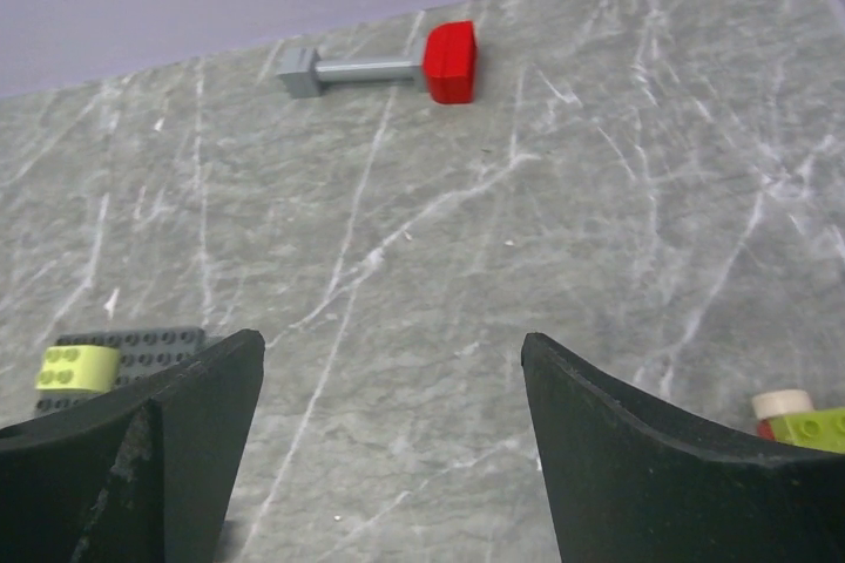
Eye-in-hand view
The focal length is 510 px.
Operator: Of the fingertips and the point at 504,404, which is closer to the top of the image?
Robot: the fingertips
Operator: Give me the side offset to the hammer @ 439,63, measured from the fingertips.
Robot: right: 1.1 in
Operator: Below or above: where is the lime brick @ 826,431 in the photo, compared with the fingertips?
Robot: below
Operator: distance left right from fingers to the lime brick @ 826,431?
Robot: right: 8.1 in
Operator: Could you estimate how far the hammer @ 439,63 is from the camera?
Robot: 16.5 in
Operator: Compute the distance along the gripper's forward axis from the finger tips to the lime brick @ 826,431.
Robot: 0.8 in
